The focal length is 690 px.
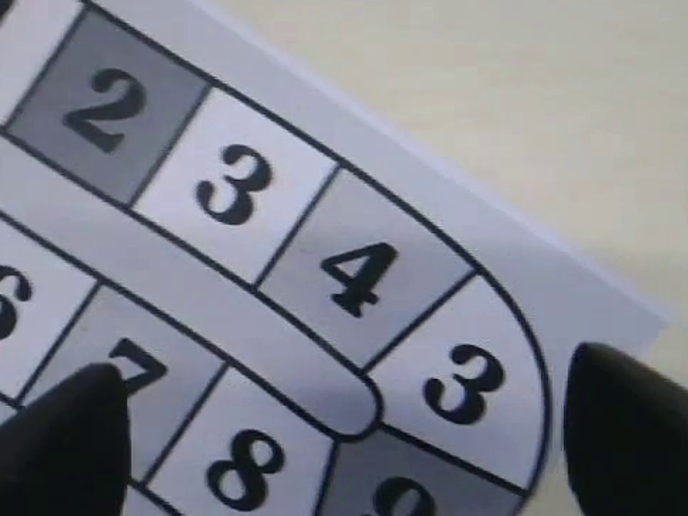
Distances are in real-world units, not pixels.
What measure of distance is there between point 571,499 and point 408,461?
46 millimetres

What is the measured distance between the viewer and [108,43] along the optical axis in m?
0.205

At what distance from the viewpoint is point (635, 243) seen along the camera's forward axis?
0.654ft

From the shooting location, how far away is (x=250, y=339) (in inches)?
8.04

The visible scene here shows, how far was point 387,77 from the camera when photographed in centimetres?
20.1

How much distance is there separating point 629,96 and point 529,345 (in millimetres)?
75

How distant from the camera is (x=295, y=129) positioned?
0.202 m

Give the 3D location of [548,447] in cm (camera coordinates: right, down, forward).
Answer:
(5.8, 5.3, 20.1)

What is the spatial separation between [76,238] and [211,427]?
0.227 feet

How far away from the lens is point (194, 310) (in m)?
0.205

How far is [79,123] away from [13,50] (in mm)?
30

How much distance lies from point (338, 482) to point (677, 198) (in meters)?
0.125

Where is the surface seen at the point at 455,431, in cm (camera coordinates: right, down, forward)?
(3.2, 5.0, 20.2)

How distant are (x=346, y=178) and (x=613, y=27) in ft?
0.281

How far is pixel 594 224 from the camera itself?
0.655ft

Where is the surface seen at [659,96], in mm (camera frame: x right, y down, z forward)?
(88, -45, 198)

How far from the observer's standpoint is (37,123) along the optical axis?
207 millimetres

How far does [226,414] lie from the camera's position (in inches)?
8.06
